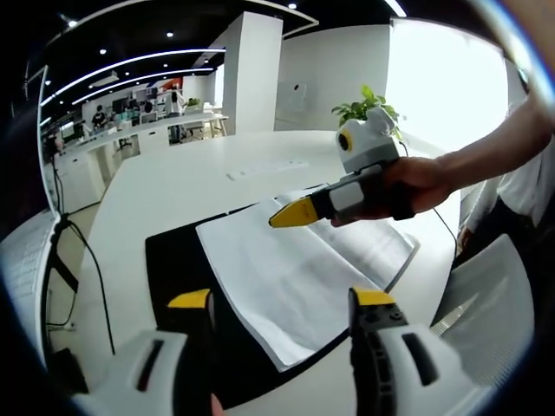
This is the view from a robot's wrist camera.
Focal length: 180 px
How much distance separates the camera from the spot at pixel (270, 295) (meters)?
0.2 meters.
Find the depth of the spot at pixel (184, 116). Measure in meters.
2.5 meters.
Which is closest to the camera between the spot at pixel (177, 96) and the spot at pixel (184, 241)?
The spot at pixel (184, 241).
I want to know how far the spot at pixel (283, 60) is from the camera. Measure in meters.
2.9 meters.
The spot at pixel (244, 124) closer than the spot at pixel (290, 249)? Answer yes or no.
No.
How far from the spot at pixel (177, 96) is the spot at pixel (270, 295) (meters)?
4.8 meters.
